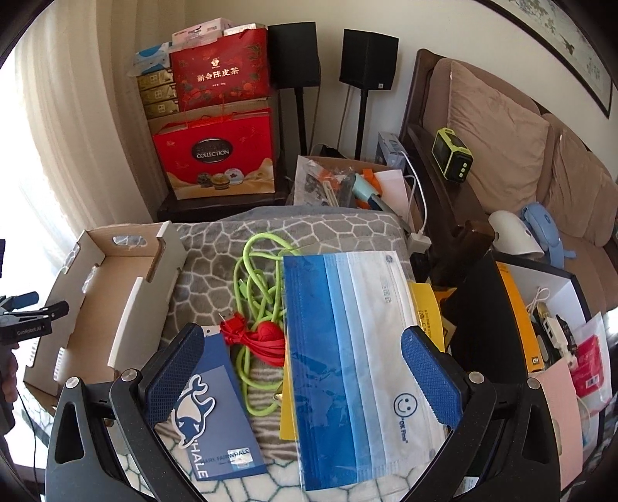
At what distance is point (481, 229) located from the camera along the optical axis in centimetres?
35.8

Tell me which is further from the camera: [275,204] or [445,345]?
[275,204]

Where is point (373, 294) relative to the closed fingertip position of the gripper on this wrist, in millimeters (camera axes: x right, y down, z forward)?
(52, -8, 43)

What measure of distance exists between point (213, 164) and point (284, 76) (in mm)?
344

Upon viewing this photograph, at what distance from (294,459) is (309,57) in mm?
835

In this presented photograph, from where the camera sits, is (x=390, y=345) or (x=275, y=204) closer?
(x=390, y=345)

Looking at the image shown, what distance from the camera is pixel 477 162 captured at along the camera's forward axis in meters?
0.586

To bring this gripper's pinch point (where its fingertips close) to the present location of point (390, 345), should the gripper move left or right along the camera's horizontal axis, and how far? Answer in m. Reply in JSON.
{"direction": "right", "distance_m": 0.060}

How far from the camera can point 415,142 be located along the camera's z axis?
0.673 meters

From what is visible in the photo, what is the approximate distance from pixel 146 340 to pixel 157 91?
709 millimetres

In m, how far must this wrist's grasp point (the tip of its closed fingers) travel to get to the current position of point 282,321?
0.100

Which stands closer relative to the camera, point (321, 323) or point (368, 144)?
point (321, 323)

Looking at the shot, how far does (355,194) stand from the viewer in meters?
0.638

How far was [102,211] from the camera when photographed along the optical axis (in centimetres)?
43.8

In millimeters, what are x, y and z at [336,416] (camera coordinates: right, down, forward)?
(20, 99, 123)

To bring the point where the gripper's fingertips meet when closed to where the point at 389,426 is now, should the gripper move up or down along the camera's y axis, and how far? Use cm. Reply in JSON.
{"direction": "down", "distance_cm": 7.3}

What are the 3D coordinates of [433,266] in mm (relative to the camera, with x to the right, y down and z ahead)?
(300, 23, 489)

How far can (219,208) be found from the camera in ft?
2.178

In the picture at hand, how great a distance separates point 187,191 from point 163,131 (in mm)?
211

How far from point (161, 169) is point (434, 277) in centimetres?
86.8

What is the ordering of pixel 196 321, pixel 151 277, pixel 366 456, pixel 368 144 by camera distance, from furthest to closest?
pixel 368 144 → pixel 196 321 → pixel 151 277 → pixel 366 456

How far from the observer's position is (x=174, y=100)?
1.697ft

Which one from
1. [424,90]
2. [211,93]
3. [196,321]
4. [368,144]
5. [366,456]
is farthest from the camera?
[368,144]

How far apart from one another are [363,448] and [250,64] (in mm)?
734

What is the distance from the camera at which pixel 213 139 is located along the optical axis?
1.750 ft

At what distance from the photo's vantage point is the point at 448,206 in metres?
0.430

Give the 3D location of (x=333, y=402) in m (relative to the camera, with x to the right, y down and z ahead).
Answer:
(0.019, 0.092, 0.129)
